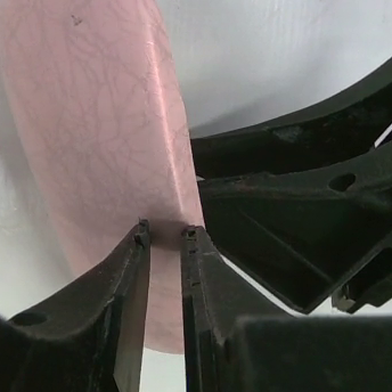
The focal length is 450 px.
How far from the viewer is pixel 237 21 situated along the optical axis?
226mm

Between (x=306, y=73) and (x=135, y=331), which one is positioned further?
(x=306, y=73)

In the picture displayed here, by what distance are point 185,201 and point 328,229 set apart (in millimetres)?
62

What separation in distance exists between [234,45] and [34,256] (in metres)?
0.145

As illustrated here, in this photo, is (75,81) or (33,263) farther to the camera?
(33,263)

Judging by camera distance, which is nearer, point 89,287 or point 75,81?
point 89,287

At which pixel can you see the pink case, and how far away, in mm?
(93, 105), 138 mm

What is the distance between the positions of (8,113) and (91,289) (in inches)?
4.59

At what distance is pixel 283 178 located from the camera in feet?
0.570

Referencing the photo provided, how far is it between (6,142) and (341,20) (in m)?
0.208

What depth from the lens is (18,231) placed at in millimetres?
198

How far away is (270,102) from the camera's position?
259mm

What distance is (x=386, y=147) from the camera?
153 millimetres

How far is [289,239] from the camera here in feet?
0.600

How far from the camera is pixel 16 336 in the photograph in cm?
4.0

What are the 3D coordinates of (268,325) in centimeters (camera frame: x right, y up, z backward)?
(0.5, -1.0, -3.4)

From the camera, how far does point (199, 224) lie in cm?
15.5

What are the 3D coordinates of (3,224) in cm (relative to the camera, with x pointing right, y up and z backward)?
(-8.4, -1.2, -19.3)
